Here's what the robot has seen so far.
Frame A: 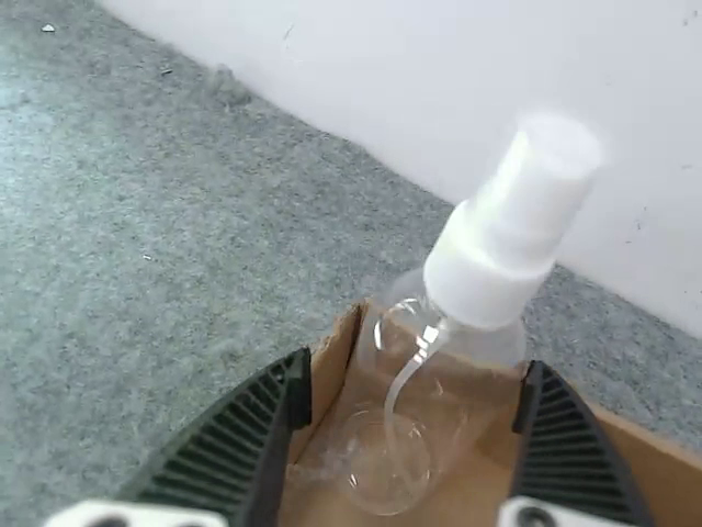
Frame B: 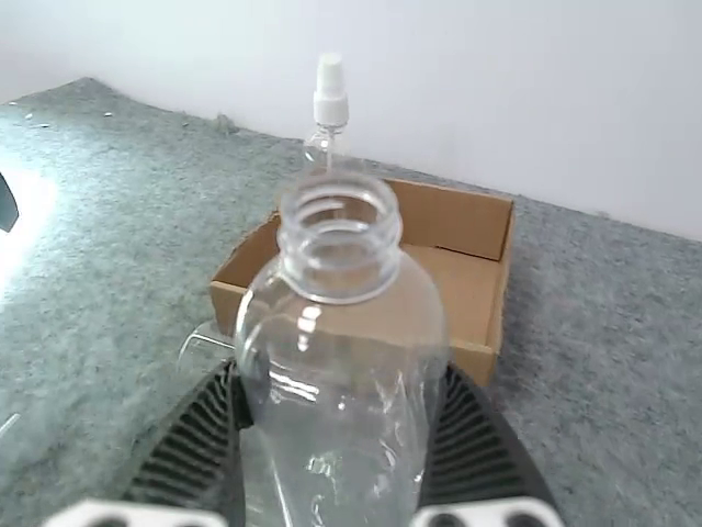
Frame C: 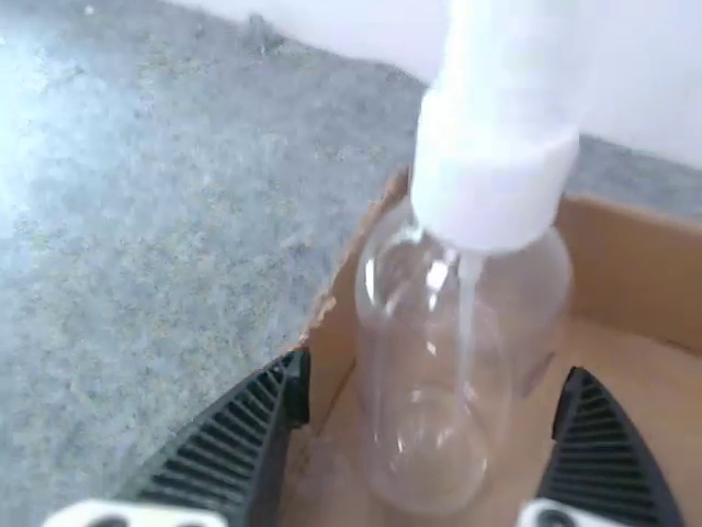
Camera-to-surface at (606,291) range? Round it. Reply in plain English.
0.19 m.
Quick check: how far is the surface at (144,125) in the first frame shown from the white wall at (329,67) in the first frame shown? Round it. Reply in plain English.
Roughly 0.17 m in a straight line.
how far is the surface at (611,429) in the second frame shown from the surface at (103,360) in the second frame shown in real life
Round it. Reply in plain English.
Estimated: 0.31 m.
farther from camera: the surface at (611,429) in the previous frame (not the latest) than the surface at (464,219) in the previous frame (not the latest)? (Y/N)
N
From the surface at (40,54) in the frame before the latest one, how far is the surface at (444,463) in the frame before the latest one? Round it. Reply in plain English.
About 0.92 m apart.
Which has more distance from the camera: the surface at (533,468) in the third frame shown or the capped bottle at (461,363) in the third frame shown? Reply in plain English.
It would be the surface at (533,468) in the third frame shown.
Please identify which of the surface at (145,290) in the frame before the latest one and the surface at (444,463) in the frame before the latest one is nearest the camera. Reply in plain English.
The surface at (444,463) in the frame before the latest one sits closer.
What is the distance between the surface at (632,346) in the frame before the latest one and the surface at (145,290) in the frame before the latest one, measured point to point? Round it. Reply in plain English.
Roughly 0.35 m.
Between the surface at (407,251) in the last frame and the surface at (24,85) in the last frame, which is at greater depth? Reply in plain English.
Looks like the surface at (24,85) in the last frame.
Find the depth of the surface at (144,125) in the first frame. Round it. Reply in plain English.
The surface at (144,125) in the first frame sits about 0.43 m away.
